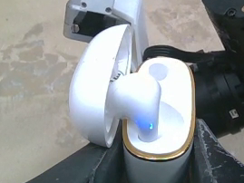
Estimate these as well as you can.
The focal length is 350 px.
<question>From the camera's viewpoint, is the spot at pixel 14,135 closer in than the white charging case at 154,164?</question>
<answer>No</answer>
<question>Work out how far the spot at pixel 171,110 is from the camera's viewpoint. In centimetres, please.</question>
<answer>It's 11 centimetres away.</answer>
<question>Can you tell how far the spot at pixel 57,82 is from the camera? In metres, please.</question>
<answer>It's about 0.40 metres away.</answer>
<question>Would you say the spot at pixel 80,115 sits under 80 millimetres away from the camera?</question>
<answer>No</answer>
